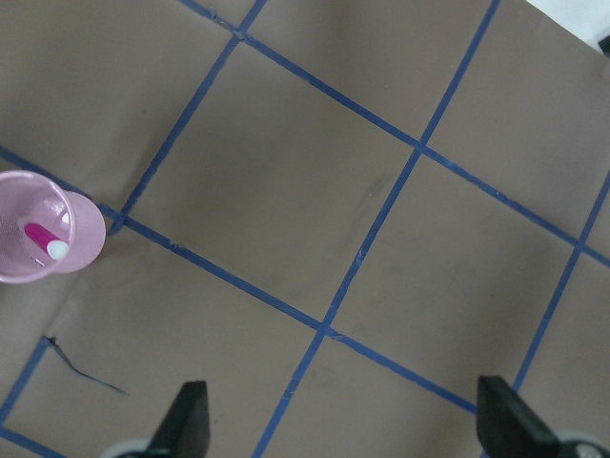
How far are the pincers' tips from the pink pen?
32.0 cm
